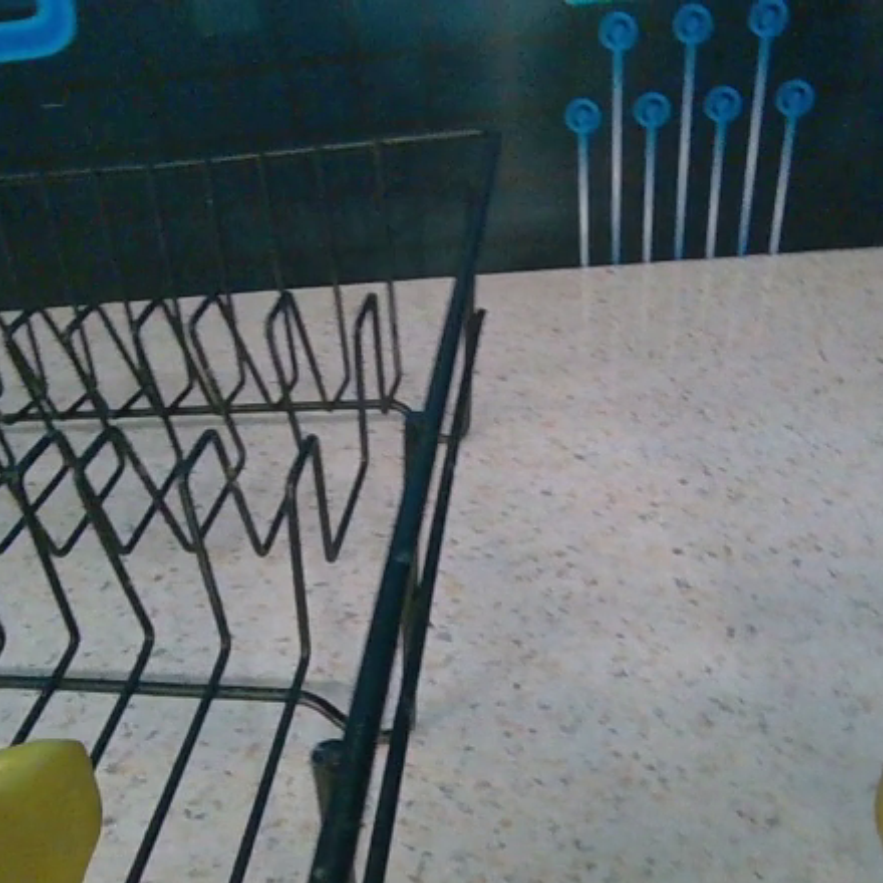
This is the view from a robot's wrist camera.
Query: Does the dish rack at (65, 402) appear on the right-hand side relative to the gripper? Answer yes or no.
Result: No.
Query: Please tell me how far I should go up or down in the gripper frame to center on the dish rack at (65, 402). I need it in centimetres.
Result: down 6.7
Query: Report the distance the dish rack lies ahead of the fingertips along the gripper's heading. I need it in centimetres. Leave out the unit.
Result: 31.7
